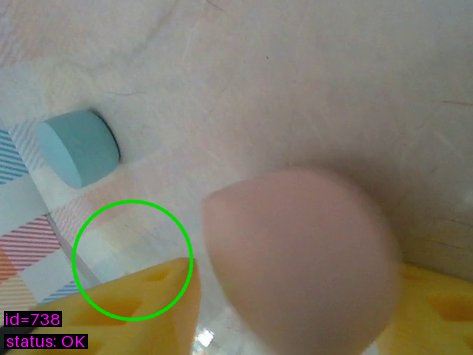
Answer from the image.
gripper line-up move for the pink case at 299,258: right by 3 mm and up by 24 mm
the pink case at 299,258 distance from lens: 66 mm
